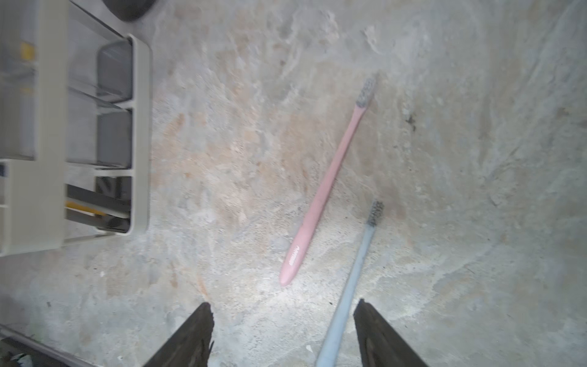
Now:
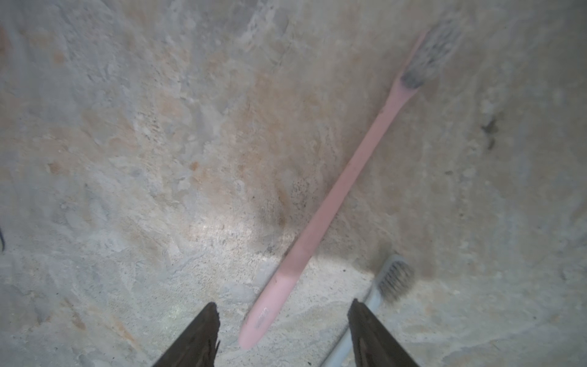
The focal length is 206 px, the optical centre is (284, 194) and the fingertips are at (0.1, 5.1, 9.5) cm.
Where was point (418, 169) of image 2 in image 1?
[378, 147]
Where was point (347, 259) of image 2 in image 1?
[347, 209]
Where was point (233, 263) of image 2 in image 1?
[277, 221]
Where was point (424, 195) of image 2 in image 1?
[385, 161]
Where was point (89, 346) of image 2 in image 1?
[176, 304]
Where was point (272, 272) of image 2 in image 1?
[300, 225]
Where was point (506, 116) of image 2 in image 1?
[416, 113]
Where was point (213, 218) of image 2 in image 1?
[267, 192]
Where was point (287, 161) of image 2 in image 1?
[306, 153]
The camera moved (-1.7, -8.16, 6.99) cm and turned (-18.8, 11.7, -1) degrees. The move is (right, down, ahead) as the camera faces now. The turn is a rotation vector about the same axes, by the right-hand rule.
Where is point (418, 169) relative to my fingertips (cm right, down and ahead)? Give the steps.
Same point in image 1: (378, 147)
Lens distortion: small
Without the rotation = (378, 147) rotated by (18.8, -11.7, 1) degrees = (341, 75)
Disparity in y = 75 - 169 = -94 px
Pixels from centre = 75 - 194 = -119 px
Depth = (focal length × move down - pixels from centre × move ahead) / disparity = (206 × (-8.16) - (-119) × 6.99) / (-94) = (-1680.96 - (-831.81)) / (-94) = -849.15 / (-94) = 9.0 cm
Right of the camera = (x - centre x) × depth / focal length = (418 - 284) × 9.0 / 206 = 5.9 cm
Down from the camera = (y - centre y) × depth / focal length = (169 - 194) × 9.0 / 206 = -1.1 cm
Offset = (right, down, depth) - fingertips = (5.9, -1.1, 9.0) - (0.1, 5.1, 9.5) = (5.8, -6.2, -0.5) cm
Between the fingers? no
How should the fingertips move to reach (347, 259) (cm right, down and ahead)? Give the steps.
Same point in image 1: (347, 209)
Lens distortion: small
Without the rotation = (347, 209) rotated by (18.8, -11.7, 1) degrees = (304, 141)
Disparity in y = 141 - 259 = -118 px
Pixels from centre = 141 - 194 = -53 px
Depth = (focal length × move down - pixels from centre × move ahead) / disparity = (206 × (-8.16) - (-53) × 6.99) / (-118) = (-1680.96 - (-370.47)) / (-118) = -1310.49 / (-118) = 11.1 cm
Right of the camera ≈ 3.4 cm
Down from the camera ≈ 3.3 cm
Offset = (right, down, depth) - fingertips = (3.4, 3.3, 11.1) - (0.1, 5.1, 9.5) = (3.3, -1.8, 1.6) cm
Between the fingers? no
